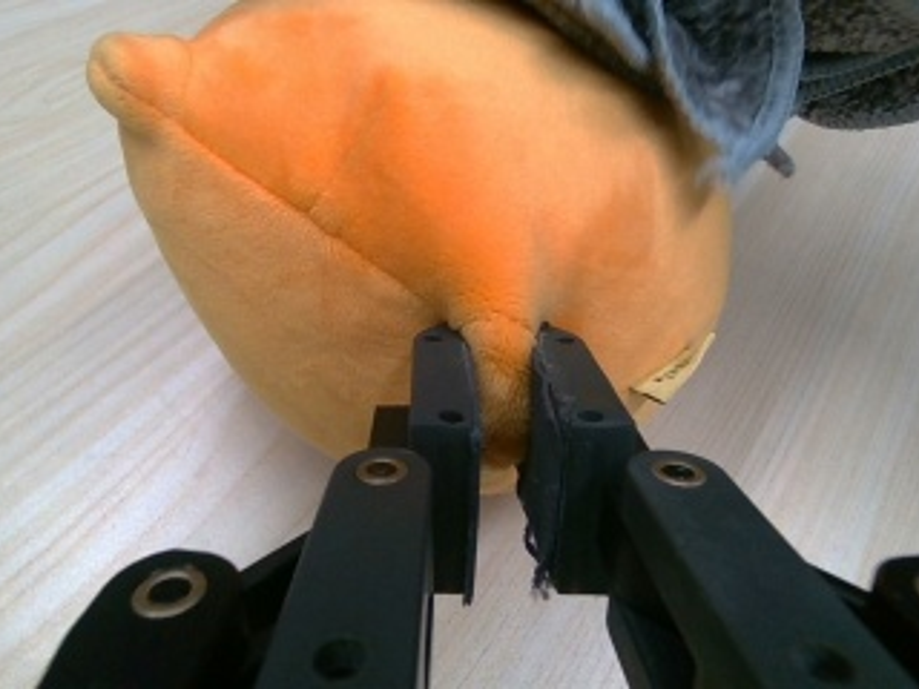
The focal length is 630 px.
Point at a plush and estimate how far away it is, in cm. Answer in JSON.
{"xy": [403, 173], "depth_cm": 11.0}
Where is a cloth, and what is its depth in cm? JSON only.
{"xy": [728, 78], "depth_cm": 12.5}
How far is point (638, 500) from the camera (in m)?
0.068
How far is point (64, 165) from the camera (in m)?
0.229
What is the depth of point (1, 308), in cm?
19.0
